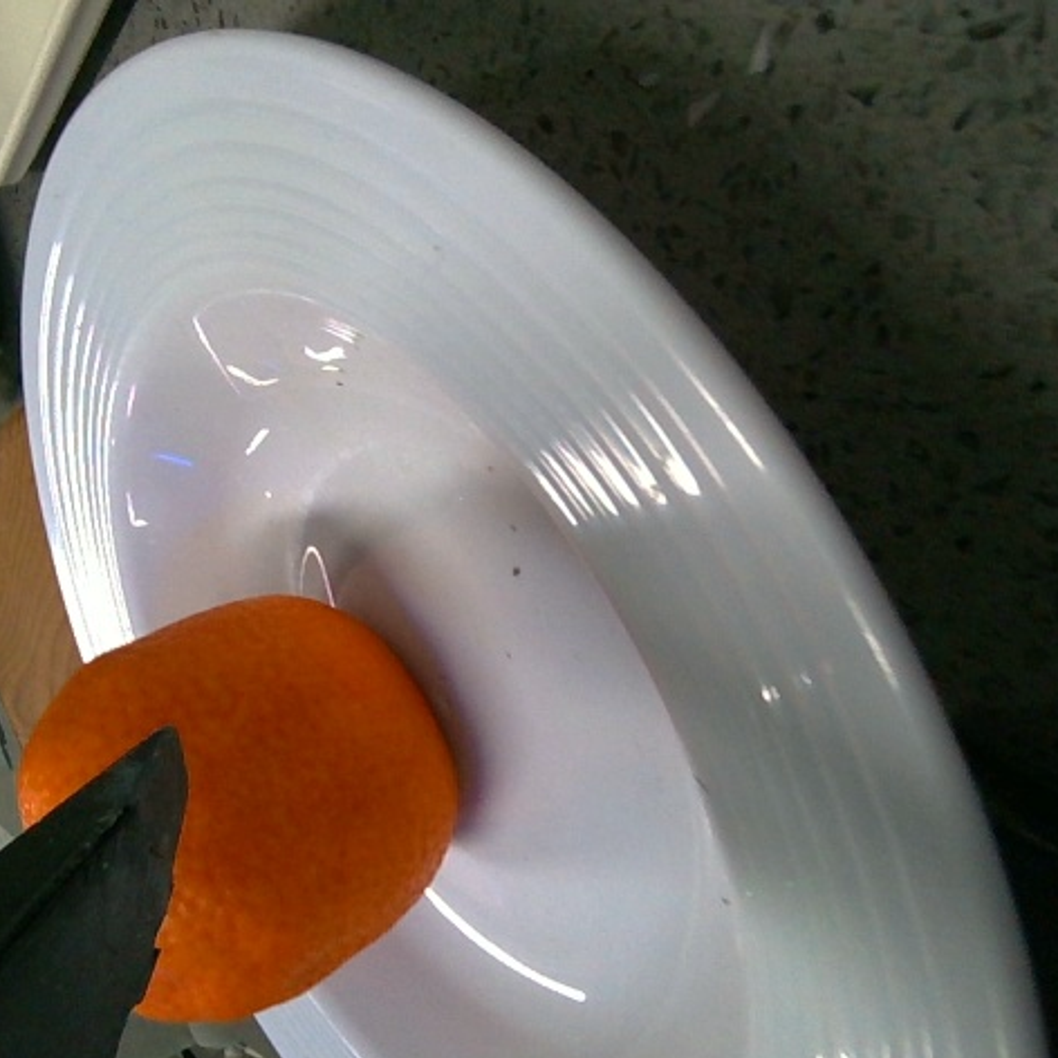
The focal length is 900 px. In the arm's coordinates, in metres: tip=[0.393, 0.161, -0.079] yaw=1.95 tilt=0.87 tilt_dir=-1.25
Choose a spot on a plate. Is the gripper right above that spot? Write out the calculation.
Plate: at (353, 364)
Going straight down, the gripper lands at: (668, 669)
Offset right in the picture ≈ -0.055 m
Offset up in the picture ≈ 0.029 m
Picture right, in the arm's axes = (cos(yaw), sin(yaw)) = (cos(1.95), sin(1.95)) = (-0.370, 0.929)
Picture up, in the arm's axes = (-sin(yaw), cos(yaw)) = (-0.929, -0.370)
Move = offset right × picture right + offset up × picture up = -0.055 × (-0.370, 0.929) + 0.029 × (-0.929, -0.370) = (-0.007, -0.062) m
Goal = tip + move = (0.393, 0.161) + (-0.007, -0.062) = (0.386, 0.099) m
Length of the move = √((-0.007)² + (-0.062)²) = 0.062 m
Lined up (within 0.02 m)? 0.062 ≥ 0.02, so no
